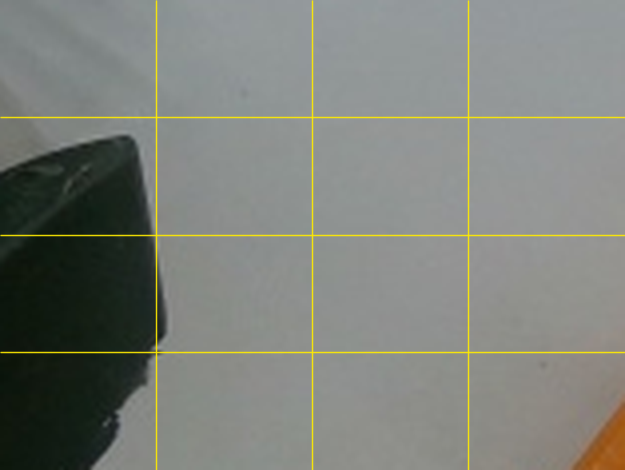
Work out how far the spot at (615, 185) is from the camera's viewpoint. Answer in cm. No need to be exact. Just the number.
25
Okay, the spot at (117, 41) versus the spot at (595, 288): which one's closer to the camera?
spot at (595, 288)
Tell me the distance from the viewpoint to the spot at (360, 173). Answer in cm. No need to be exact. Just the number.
28
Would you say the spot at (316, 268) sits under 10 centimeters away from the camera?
No.
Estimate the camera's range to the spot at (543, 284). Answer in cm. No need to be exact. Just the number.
23
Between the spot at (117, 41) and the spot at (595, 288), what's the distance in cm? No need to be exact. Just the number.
22
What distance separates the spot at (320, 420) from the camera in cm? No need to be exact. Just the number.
23
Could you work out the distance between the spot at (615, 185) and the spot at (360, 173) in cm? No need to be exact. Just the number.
8
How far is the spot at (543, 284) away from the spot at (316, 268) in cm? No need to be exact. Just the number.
7
